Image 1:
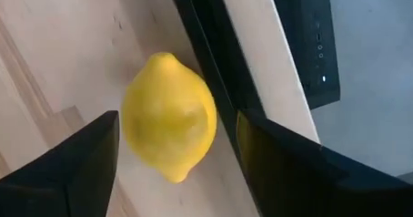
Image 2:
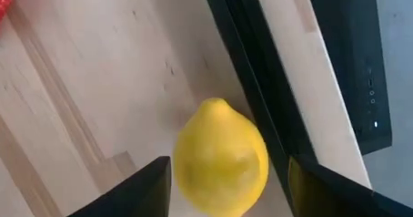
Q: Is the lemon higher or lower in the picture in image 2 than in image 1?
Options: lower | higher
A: lower
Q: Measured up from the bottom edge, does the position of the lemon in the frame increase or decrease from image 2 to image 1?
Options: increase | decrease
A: increase
